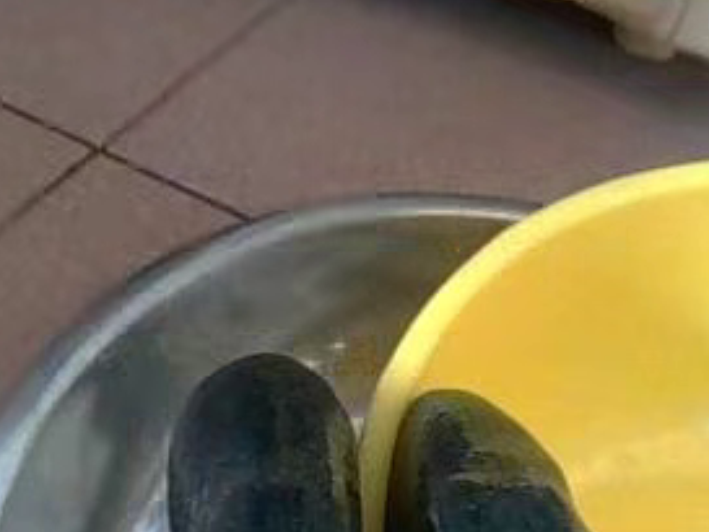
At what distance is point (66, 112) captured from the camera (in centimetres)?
22.7

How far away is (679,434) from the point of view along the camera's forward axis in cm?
15.2

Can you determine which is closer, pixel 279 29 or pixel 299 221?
pixel 299 221

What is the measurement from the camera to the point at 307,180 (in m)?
0.226

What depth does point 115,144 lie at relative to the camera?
0.730 ft

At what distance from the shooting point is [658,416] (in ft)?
0.492

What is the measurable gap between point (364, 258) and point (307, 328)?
0.74 inches

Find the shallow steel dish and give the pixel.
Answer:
[48,507]

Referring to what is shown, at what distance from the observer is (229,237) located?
19.0cm

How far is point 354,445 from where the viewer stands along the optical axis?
0.089 m

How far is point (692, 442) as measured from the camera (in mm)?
152

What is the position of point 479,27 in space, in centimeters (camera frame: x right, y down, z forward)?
(3.3, -6.4, 29.1)

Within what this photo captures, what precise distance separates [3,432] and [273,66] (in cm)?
12.8

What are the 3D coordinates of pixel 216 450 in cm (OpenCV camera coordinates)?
(-1.2, 1.5, 8.5)

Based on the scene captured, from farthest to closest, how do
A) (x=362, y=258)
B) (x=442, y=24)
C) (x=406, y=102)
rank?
(x=442, y=24)
(x=406, y=102)
(x=362, y=258)

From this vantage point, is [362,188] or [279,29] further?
[279,29]

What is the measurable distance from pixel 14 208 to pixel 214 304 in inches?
1.93

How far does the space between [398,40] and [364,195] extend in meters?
0.081
